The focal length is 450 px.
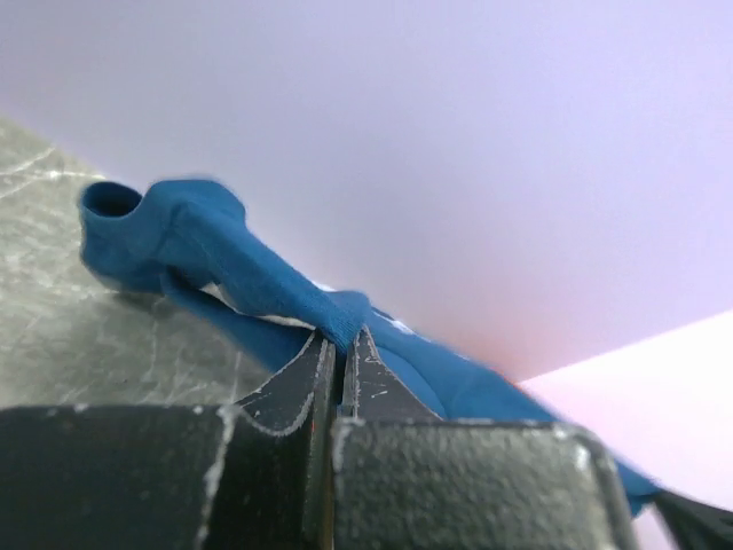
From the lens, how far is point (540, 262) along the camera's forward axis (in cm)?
75.7

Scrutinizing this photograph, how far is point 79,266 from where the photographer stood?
0.57 metres

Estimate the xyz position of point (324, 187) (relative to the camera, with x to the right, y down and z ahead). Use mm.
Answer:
(-59, -133, 657)

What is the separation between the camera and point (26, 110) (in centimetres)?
58.1

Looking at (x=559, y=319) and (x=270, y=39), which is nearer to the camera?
(x=270, y=39)

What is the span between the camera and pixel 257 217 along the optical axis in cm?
70.8

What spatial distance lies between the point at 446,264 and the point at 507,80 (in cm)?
32.4

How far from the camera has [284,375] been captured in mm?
95

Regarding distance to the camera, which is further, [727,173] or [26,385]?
[727,173]

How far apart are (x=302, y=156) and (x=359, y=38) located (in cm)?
17.6

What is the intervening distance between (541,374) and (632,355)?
19.9 centimetres

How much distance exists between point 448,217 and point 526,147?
153 millimetres

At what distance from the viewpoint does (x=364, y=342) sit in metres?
0.12

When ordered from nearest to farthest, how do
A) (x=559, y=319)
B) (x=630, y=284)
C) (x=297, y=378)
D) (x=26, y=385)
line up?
(x=297, y=378) → (x=26, y=385) → (x=630, y=284) → (x=559, y=319)

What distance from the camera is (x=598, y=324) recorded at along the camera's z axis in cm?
88.6

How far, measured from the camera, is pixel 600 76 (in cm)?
51.2

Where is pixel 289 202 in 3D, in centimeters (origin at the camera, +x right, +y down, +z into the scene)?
(-11.5, -11.5, 68.2)

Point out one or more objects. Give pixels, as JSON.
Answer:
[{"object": "t-shirt", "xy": [241, 269]}]
